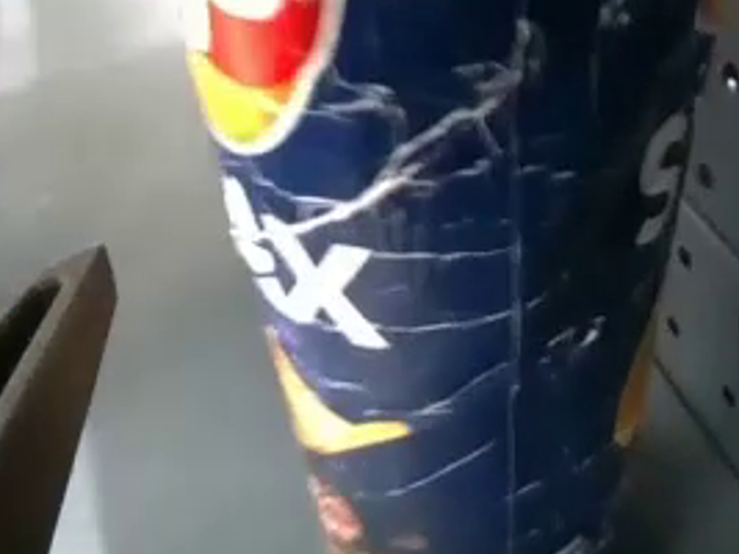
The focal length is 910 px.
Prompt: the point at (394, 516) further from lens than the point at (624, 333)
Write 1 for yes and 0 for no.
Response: 1

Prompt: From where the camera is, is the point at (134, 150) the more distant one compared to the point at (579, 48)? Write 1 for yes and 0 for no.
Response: 1

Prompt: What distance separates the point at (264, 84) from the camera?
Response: about 89 millimetres

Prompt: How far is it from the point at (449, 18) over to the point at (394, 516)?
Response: about 88 millimetres

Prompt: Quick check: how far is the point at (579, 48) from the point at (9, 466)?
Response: about 69 millimetres

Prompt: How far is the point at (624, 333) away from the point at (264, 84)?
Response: about 62 millimetres

